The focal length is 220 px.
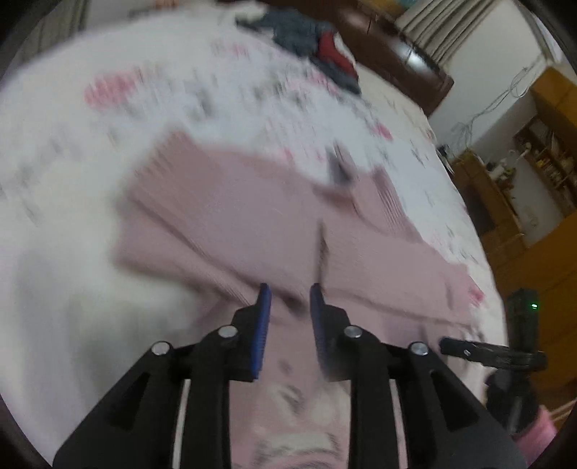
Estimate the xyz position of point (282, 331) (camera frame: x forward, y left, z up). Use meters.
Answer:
(0.170, 0.006, -0.077)

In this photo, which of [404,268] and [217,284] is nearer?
[217,284]

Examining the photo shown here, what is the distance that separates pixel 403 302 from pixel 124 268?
1.057ft

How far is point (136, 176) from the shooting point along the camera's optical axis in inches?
6.29

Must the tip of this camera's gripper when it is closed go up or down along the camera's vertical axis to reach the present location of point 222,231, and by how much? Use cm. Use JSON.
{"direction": "up", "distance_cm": 3.9}

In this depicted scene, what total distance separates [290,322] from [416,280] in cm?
24.3

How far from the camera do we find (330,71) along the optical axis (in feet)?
2.184

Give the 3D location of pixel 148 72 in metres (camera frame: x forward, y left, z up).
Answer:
(0.239, 0.241, 0.280)

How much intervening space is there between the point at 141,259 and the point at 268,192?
15.0 centimetres

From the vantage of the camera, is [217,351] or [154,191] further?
[154,191]

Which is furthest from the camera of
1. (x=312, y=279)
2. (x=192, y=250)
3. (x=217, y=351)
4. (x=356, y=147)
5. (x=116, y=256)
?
(x=356, y=147)

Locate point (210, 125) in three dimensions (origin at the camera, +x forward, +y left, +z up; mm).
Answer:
(253, 105, 147)

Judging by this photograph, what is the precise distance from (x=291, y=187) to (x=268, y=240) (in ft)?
0.294

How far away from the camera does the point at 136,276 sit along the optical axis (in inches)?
5.11

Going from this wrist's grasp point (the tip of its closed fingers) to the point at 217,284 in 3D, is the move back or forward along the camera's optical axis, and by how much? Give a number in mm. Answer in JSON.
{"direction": "forward", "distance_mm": 31}

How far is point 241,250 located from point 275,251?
3.5cm

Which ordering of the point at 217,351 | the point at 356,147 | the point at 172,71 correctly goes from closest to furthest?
the point at 217,351 < the point at 172,71 < the point at 356,147

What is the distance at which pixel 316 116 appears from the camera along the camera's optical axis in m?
0.431

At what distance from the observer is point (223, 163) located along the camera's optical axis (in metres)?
0.227

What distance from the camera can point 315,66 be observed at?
666mm

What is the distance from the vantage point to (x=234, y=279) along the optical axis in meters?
0.171

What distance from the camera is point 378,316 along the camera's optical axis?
0.236 m

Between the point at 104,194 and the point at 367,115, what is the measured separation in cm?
73.3

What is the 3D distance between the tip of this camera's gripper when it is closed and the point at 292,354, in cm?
6.9

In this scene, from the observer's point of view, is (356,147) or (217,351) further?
(356,147)

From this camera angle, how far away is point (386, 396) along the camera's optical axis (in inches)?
1.81

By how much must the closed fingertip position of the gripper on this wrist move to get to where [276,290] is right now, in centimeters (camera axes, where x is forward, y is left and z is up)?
(5.7, 1.1, -1.2)
